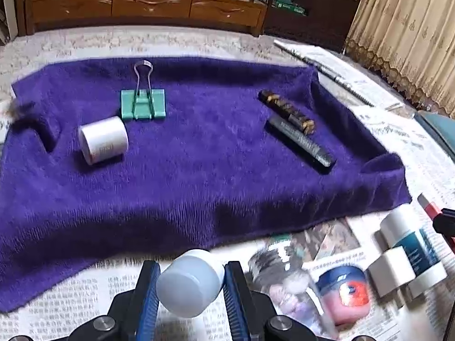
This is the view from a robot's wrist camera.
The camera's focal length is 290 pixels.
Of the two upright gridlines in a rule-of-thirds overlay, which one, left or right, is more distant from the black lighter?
Left

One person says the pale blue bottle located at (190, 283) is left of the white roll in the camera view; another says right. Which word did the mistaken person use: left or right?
Left

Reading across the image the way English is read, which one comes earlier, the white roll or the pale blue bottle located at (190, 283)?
The white roll

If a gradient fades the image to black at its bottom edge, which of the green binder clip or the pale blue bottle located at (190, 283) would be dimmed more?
The pale blue bottle

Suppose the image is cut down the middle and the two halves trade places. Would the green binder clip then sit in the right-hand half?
Yes

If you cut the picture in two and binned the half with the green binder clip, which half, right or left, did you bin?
Left

